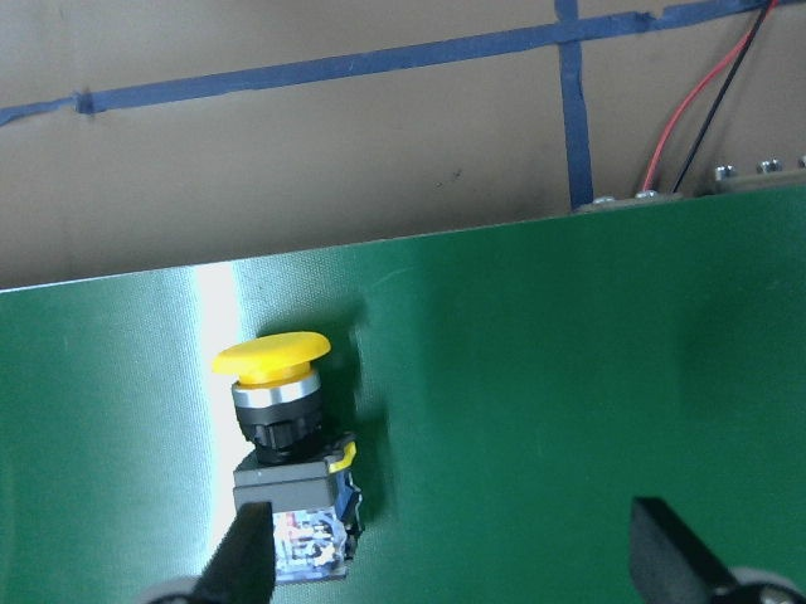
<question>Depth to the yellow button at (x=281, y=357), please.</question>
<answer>193 millimeters.</answer>
